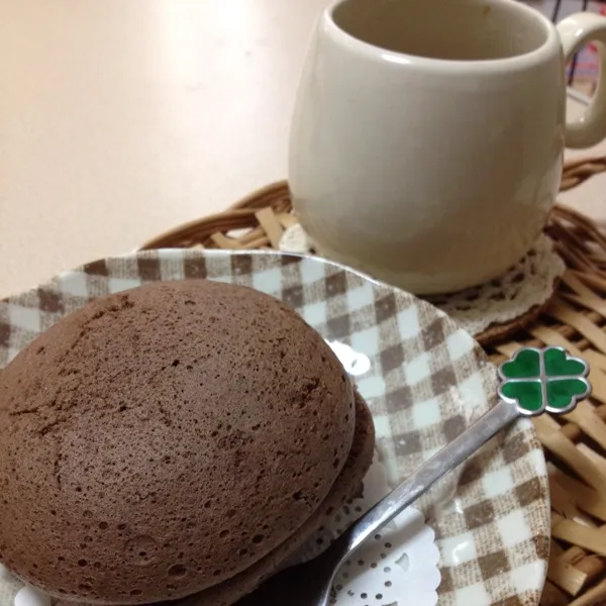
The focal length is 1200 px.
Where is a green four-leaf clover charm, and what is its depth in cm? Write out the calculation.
Position in the image: (543, 381)
Opposite edges: (501, 381), (588, 381)
Size in the image = 588 - 501 = 87 px
Physical size ≈ 2.3 cm
Distance = focal length × physical size / size in the image = 1200 × 2.3 / 87 = 31.7 cm
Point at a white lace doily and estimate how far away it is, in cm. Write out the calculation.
Position in the image: (488, 294)
Opposite edges: (280, 247), (550, 294)
Size in the image = √((550 - 280)² + (294 - 247)²) = 274 px
Physical size ≈ 8.5 cm
Distance = focal length × physical size / size in the image = 1200 × 8.5 / 274 = 37.2 cm
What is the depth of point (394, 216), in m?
0.344
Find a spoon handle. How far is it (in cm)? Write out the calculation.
Position in the image: (514, 402)
Opposite edges: (342, 543), (577, 358)
Size in the image = √((577 - 342)² + (543 - 358)²) = 299 px
Physical size ≈ 7.9 cm
Distance = focal length × physical size / size in the image = 1200 × 7.9 / 299 = 31.7 cm
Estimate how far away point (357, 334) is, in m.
0.364
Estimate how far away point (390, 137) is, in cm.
33.3
